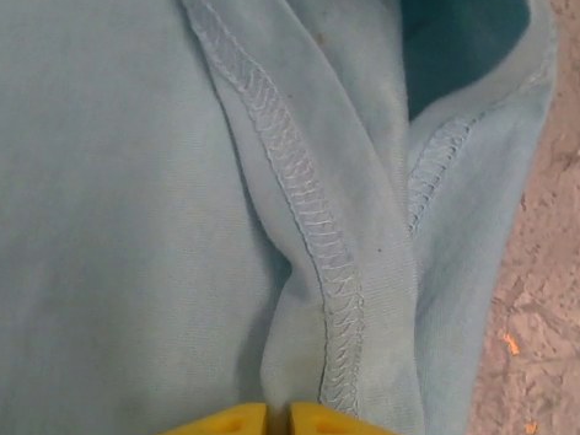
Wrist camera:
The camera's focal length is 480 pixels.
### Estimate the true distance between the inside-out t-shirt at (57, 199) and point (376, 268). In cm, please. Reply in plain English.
I'd say 6.9 centimetres.

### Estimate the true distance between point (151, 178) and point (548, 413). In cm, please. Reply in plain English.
I'd say 10.3 centimetres.

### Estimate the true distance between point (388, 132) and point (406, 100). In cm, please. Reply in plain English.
I'd say 1.0 centimetres.

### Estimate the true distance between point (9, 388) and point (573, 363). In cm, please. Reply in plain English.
I'd say 12.4 centimetres.

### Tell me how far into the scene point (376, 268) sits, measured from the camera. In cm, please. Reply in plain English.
Roughly 9.4 centimetres.

